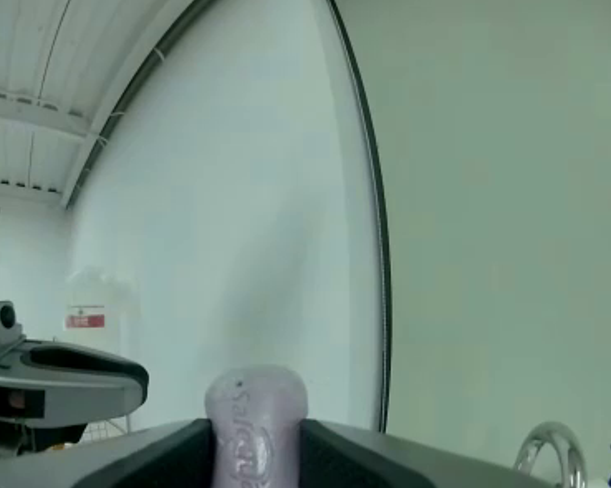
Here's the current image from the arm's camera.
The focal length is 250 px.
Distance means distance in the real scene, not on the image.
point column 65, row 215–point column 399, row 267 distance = 170.0 inches
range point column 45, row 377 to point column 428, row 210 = 25.5 inches
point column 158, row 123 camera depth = 44.3 inches
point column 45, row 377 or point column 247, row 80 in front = point column 45, row 377
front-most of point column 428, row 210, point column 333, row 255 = point column 333, row 255
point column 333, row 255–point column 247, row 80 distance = 25.4 inches
